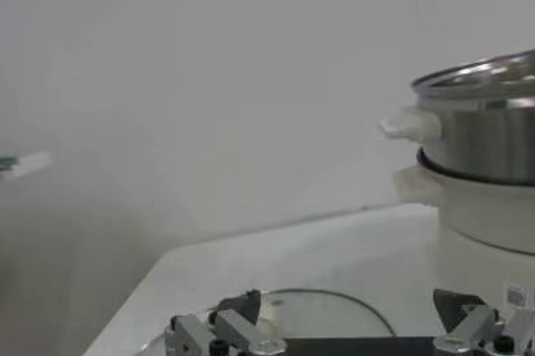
Q1. Check whether the white handle at (419,190) measures more than 20 mm from side to side.
A1. yes

